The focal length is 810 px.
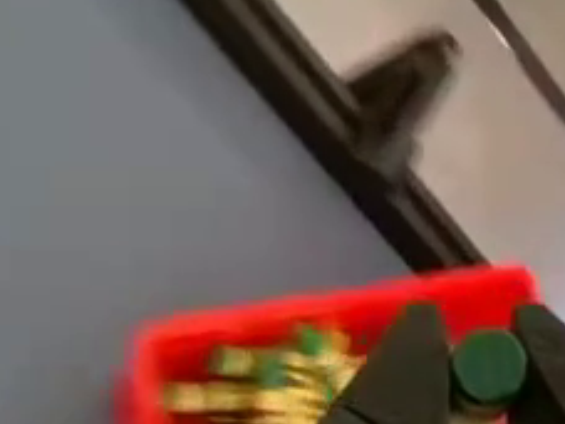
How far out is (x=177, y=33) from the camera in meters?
0.30

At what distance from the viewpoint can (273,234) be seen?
0.30 m

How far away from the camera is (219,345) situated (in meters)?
0.23

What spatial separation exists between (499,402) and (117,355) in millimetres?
190

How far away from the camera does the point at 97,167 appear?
0.887 feet

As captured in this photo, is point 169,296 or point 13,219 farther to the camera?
point 169,296

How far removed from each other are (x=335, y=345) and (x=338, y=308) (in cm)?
1.3

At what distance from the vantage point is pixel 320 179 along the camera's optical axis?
317 millimetres

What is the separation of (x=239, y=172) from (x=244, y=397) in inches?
3.78

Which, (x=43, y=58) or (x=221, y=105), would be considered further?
(x=221, y=105)

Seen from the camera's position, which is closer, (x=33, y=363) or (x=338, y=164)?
(x=33, y=363)

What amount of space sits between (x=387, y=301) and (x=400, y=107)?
89 mm

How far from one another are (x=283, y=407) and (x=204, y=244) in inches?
2.86

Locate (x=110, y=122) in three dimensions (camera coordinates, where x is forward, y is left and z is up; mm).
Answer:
(276, 55, 29)

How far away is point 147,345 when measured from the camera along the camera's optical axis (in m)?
0.21

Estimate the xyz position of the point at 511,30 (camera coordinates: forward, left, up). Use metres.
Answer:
(1.788, -0.526, 0.416)

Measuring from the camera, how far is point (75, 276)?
259mm

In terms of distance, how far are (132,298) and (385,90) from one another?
128 millimetres

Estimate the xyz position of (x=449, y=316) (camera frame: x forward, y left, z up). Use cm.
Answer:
(28.2, -6.0, -3.7)

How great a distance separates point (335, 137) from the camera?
30.7 cm

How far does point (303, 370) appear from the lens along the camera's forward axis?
241 mm

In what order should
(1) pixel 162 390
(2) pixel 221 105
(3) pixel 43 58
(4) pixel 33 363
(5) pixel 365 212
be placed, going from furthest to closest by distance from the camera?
(5) pixel 365 212
(2) pixel 221 105
(3) pixel 43 58
(4) pixel 33 363
(1) pixel 162 390

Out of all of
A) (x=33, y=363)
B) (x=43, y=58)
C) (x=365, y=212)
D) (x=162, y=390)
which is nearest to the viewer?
(x=162, y=390)
